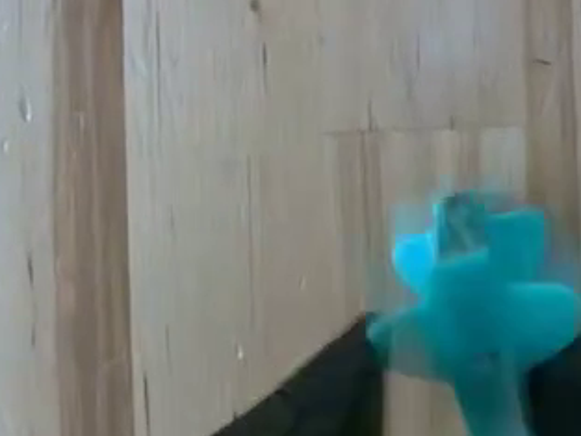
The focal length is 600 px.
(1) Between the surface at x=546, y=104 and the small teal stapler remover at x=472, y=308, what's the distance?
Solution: 2.4 in.
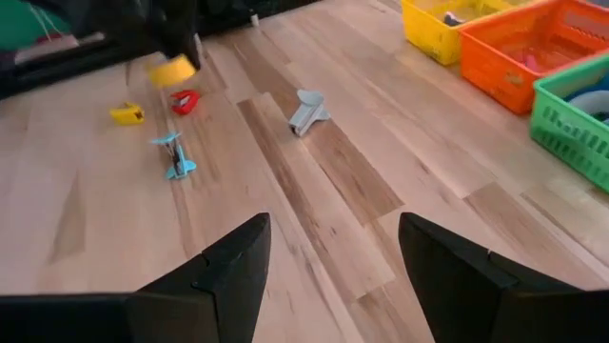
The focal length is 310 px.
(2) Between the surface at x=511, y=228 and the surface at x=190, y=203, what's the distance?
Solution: 11.0 in.
